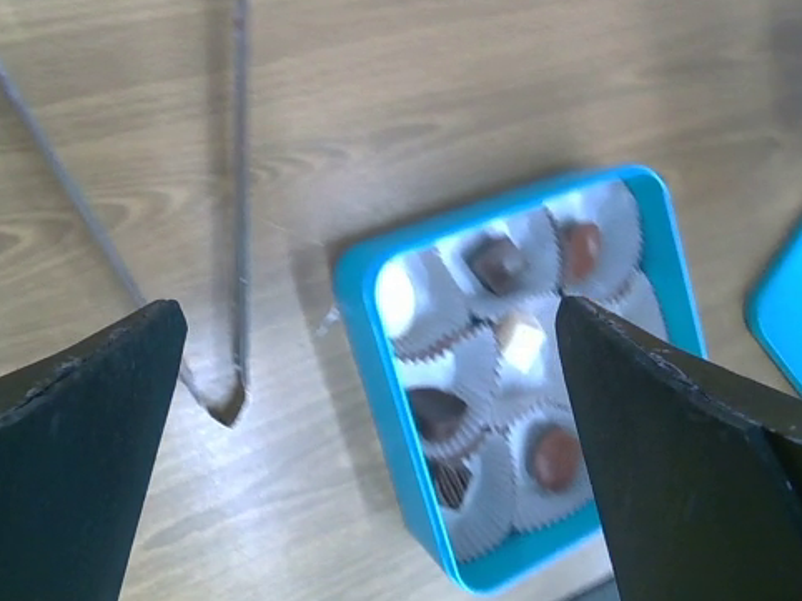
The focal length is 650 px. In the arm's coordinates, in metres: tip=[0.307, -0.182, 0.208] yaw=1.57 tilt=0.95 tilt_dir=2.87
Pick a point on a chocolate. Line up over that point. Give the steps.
Chocolate: at (496, 260)
Where the gripper would land: (240, 278)
Gap right in the image ~ 0.142 m
Gap up in the image ~ 0.007 m
Image right, in the arm's axes = (cos(yaw), sin(yaw)) = (cos(1.57), sin(1.57)) = (0.001, 1.000)
Image up, in the arm's axes = (-sin(yaw), cos(yaw)) = (-1.000, 0.001)
Move = gap right * image right + gap up * image up = 0.142 * (0.001, 1.000) + 0.007 * (-1.000, 0.001) = (-0.007, 0.142) m
New position = tip + move = (0.307, -0.182) + (-0.007, 0.142) = (0.300, -0.040) m
Length of the move = sqrt((-0.007)**2 + 0.142**2) = 0.142 m
Lined up to begin with (within 0.02 m)? 0.142 >= 0.02, so no
